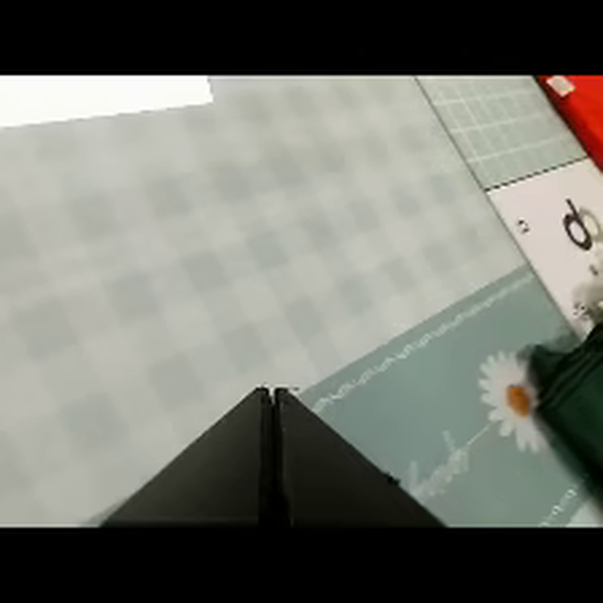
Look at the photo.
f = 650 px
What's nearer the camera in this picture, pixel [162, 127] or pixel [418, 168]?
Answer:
pixel [162, 127]
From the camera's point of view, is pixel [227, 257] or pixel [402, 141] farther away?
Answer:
pixel [402, 141]
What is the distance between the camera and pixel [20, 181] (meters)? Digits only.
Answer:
0.521
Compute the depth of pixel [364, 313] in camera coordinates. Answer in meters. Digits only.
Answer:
0.654
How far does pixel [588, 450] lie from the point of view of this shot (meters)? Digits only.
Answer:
0.707
